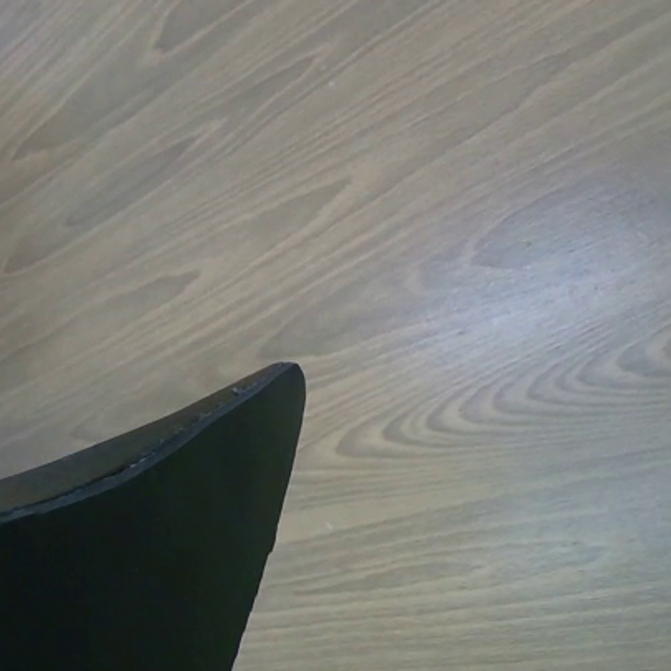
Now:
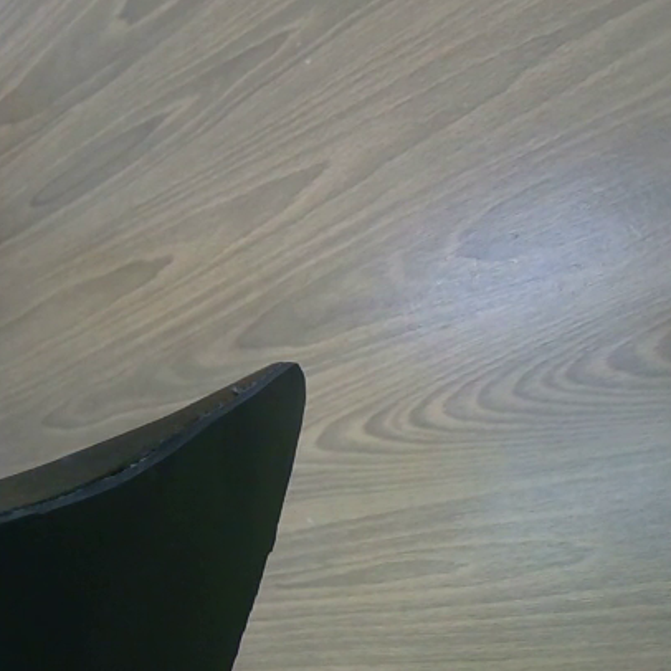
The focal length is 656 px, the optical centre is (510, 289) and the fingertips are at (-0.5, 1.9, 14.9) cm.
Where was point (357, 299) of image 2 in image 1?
[377, 308]
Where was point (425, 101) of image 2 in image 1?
[442, 119]
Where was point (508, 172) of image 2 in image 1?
[521, 184]
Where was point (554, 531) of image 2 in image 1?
[567, 531]
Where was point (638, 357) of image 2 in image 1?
[647, 358]
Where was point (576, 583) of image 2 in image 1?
[589, 582]
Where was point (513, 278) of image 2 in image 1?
[526, 284]
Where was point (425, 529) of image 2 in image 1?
[442, 532]
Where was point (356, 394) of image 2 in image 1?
[374, 400]
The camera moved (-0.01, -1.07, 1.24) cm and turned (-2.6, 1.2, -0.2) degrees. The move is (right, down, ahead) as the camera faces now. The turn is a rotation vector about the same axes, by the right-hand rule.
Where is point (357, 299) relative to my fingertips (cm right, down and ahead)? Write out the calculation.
Match in image 1: (377, 308)
Lens distortion: small
Corrected for the turn = (377, 308) rotated by (2.6, -1.2, 0.2) degrees = (363, 278)
Parallax in y = 278 - 299 = -21 px
Pixels from centre = 278 - 289 = -11 px
Depth = (focal length · move down - pixels from centre · move ahead) / parallax = (656 · (-1.07) - (-11) · 1.24) / (-21) = (-701.92 - (-13.64)) / (-21) = -688.28 / (-21) = 32.8 cm
Right of the camera = (x - centre x) · depth / focal length = (357 - 510) · 32.8 / 656 = -7.6 cm
Down from the camera = (y - centre y) · depth / focal length = (299 - 289) · 32.8 / 656 = 0.5 cm
Offset = (right, down, depth) - fingertips = (-7.6, 0.5, 32.8) - (-0.5, 1.9, 14.9) = (-7.1, -1.4, 17.9) cm
Between the fingers? no
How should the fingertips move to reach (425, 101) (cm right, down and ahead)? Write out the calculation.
Match in image 1: (442, 119)
Lens distortion: small
Corrected for the turn = (442, 119) rotated by (2.6, -1.2, 0.2) degrees = (428, 86)
Parallax in y = 86 - 101 = -15 px
Pixels from centre = 86 - 289 = -203 px
Depth = (focal length · move down - pixels from centre · move ahead) / parallax = (656 · (-1.07) - (-203) · 1.24) / (-15) = (-701.92 - (-251.72)) / (-15) = -450.2 / (-15) = 30.0 cm
Right of the camera = (x - centre x) · depth / focal length = (425 - 510) · 30.0 / 656 = -3.9 cm
Down from the camera = (y - centre y) · depth / focal length = (101 - 289) · 30.0 / 656 = -8.6 cm
Offset = (right, down, depth) - fingertips = (-3.9, -8.6, 30.0) - (-0.5, 1.9, 14.9) = (-3.4, -10.5, 15.1) cm
Between the fingers? no
